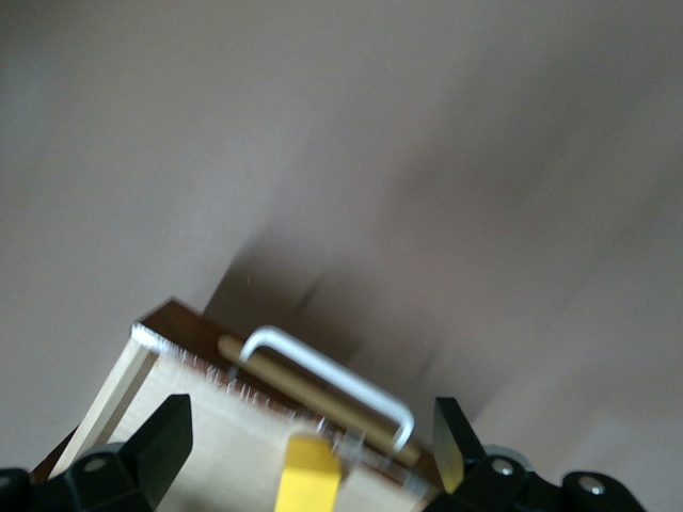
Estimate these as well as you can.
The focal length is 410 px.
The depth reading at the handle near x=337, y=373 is 36.0 centimetres.
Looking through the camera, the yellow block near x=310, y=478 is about 39.3 centimetres away.
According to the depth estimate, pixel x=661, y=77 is 42.2 centimetres from the camera.
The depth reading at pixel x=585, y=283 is 47.5 centimetres.
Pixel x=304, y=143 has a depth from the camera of 44.6 centimetres.
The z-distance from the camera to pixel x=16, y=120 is 44.6 centimetres.
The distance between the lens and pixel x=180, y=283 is 48.6 centimetres.
